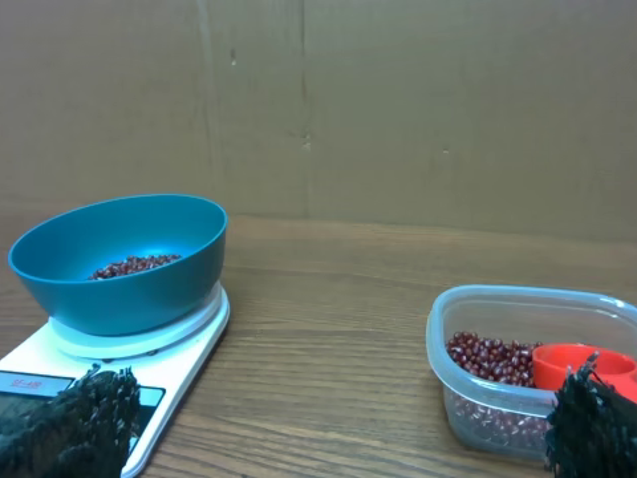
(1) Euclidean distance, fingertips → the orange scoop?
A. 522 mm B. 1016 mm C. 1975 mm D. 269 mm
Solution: D
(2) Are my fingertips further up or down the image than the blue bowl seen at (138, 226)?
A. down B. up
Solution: A
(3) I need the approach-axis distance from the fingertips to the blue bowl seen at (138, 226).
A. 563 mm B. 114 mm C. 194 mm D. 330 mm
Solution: D
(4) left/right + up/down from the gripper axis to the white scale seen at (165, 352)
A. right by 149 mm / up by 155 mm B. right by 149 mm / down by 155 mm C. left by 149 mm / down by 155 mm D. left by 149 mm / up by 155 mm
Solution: C
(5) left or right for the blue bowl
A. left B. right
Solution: A
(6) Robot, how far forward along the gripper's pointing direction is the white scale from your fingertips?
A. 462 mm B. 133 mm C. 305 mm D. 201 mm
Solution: D
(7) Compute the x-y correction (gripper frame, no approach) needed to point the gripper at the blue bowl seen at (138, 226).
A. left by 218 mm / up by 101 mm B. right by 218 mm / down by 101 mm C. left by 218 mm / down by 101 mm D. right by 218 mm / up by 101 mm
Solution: C
